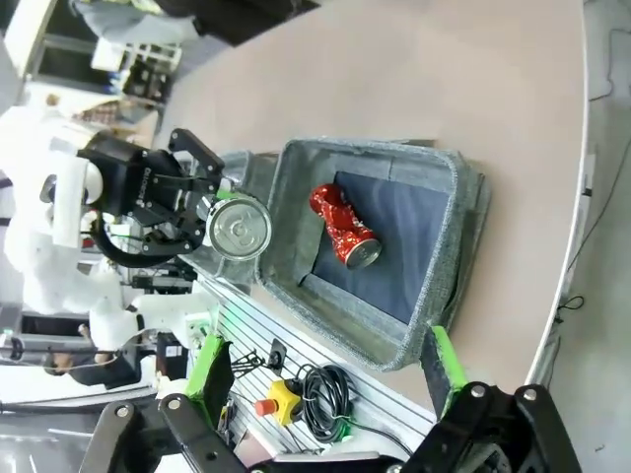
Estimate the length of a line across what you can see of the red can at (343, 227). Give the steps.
Real span ≈ 12.5 cm
Endpoints: (317, 187), (368, 264)
Span in the image = √((368 − 317)² + (264 − 187)²) = 92 px
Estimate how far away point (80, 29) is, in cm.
403.2
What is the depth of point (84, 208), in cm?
29.3
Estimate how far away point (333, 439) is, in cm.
63.2
